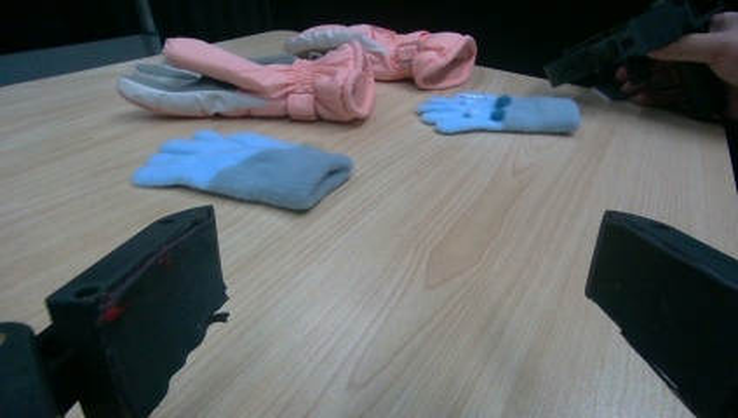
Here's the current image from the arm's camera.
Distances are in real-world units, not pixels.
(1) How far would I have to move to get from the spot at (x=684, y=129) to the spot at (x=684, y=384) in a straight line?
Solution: roughly 36.7 centimeters
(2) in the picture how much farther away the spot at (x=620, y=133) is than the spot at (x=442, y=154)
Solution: roughly 4.5 centimeters
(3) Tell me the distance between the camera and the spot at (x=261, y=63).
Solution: roughly 35.2 centimeters
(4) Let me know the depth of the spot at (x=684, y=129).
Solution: roughly 33.8 centimeters
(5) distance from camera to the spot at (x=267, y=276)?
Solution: roughly 17.7 centimeters
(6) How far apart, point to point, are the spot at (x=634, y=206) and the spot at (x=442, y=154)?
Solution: roughly 12.7 centimeters
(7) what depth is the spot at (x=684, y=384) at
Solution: roughly 6.8 centimeters
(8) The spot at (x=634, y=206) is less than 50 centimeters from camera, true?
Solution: yes
